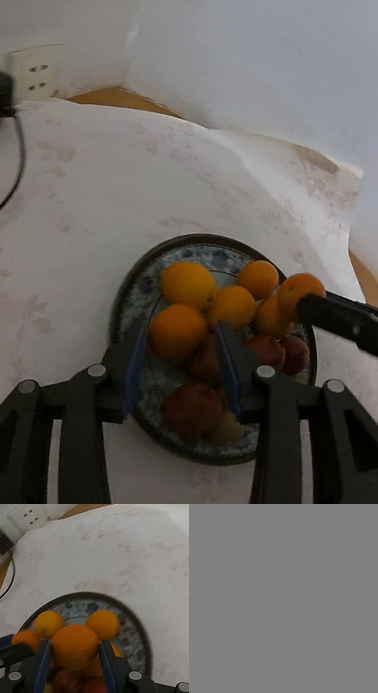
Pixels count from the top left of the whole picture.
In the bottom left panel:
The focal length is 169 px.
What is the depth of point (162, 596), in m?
0.17
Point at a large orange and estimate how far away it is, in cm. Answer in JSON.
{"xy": [76, 647], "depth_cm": 11.2}
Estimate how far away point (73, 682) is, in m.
0.14
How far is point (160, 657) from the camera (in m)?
0.14
